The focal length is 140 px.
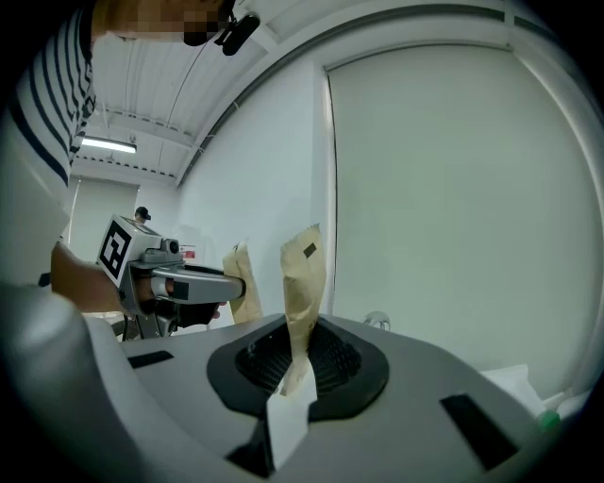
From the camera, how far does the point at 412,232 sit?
0.408m

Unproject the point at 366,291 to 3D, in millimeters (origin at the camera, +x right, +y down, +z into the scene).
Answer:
(231, 183, 480)

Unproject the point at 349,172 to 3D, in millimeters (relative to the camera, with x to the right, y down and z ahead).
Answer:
(198, -300, 560)

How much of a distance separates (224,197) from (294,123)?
2.241 feet

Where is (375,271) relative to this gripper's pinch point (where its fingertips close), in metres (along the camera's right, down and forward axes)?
(0.263, 0.051, 0.365)

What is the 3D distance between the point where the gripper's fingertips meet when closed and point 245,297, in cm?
7.7

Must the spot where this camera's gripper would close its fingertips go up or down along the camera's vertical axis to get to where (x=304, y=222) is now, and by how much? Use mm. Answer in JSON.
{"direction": "up", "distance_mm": 121}

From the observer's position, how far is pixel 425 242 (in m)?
0.382

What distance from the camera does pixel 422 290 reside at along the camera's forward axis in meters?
0.371

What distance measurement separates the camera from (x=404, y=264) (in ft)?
1.365

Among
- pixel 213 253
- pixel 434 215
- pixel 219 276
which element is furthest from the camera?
pixel 213 253

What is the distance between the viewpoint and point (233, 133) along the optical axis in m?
1.027

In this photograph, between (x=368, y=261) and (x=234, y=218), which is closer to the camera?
(x=368, y=261)

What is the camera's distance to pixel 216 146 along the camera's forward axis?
4.216 feet

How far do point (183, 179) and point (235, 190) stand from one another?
3.076 m

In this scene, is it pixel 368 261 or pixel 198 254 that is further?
pixel 198 254

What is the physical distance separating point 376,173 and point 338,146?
24.6cm

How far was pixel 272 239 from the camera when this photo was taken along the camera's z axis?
0.576 metres

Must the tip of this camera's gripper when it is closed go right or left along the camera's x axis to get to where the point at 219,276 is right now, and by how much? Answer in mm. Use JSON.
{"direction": "left", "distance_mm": 85}

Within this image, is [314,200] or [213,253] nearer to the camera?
[314,200]

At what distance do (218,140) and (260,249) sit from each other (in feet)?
5.247

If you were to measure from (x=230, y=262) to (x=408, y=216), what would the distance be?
1.733 ft

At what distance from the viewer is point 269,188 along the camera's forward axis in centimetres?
61.5

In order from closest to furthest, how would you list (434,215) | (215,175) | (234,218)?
1. (434,215)
2. (234,218)
3. (215,175)

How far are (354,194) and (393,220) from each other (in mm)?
183

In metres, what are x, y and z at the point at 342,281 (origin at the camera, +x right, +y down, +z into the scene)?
(0.152, 0.156, 0.539)

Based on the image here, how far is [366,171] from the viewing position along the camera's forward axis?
0.517m
